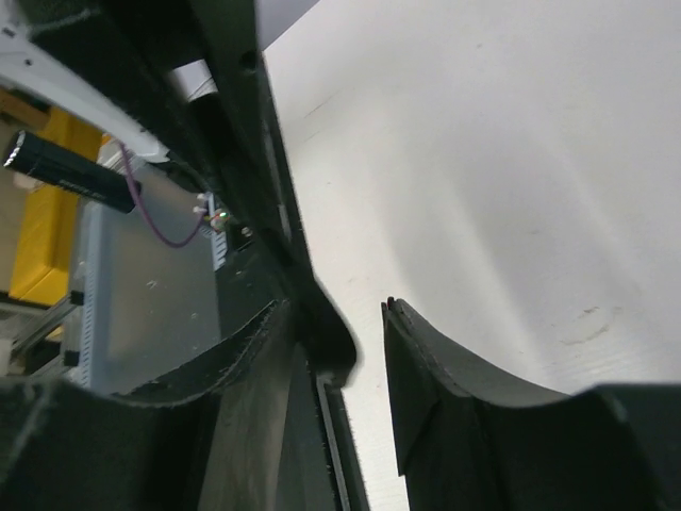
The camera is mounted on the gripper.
Prompt: the camera and the spot at [221, 89] less than 10 centimetres apart? Answer yes or no.
Response: no

Prompt: Depth difference? the spot at [190, 339] vs. the spot at [505, 223]. (Unit: centimeters)
Response: Subtracting the depth of the spot at [505, 223] from that of the spot at [190, 339] gives 20.7 centimetres.

Prompt: I'd like the distance from the camera to the spot at [288, 186]. (Unit: centimeters)
Response: The camera sees the spot at [288, 186] at a depth of 55.9 centimetres.

Prompt: I need to know: is the spot at [430, 385] over 4 centimetres from the camera? Answer yes or no.
Response: yes

Prompt: how far between the spot at [288, 186] and the spot at [190, 339]
(Unit: centimeters)
Response: The 3D distance between the spot at [288, 186] and the spot at [190, 339] comes to 25.2 centimetres.

